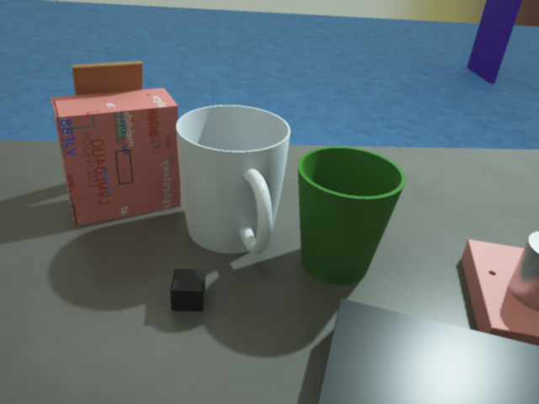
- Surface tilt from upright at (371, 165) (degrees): 8
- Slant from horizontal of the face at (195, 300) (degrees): 90
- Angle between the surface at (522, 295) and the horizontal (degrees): 90
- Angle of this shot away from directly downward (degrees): 58
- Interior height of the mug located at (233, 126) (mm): 95
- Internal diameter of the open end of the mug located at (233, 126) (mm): 87
